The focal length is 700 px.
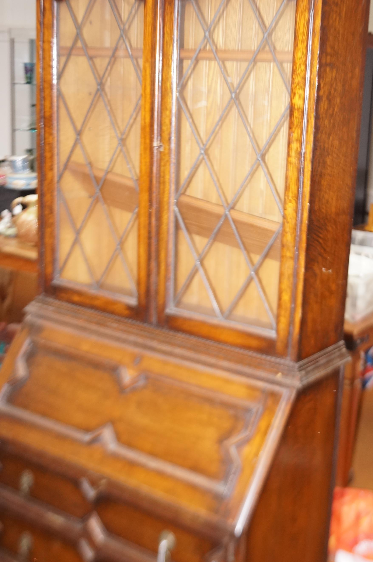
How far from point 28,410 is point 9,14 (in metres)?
6.92

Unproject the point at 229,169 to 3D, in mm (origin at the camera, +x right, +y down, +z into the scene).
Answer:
(103, -268, 1682)

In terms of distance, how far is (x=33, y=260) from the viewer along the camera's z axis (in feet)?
10.2

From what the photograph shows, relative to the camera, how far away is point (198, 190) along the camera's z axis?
1.73 metres

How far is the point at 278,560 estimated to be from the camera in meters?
1.73

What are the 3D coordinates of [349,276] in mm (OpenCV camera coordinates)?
(640, -18, 2744)

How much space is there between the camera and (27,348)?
2025 mm

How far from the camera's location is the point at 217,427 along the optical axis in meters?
1.64

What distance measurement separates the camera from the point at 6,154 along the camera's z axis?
811cm

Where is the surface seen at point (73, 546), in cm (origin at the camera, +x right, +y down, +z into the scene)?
(-29, 68, 182)

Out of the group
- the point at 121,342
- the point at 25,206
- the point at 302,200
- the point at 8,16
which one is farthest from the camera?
the point at 8,16

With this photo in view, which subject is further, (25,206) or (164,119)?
(25,206)

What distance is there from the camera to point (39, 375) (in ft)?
6.43

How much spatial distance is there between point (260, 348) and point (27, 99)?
686 centimetres

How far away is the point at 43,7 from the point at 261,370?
1.11 metres

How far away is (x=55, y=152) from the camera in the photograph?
1953 mm

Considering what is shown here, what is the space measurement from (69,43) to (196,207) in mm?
569

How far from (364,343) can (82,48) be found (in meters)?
1.54

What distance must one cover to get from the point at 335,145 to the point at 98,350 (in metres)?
0.82

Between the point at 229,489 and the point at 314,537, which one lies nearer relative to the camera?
the point at 229,489

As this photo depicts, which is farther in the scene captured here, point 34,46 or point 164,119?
point 34,46

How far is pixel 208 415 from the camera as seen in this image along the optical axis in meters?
1.67

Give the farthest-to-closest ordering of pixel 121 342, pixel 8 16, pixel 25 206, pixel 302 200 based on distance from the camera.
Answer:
pixel 8 16, pixel 25 206, pixel 121 342, pixel 302 200
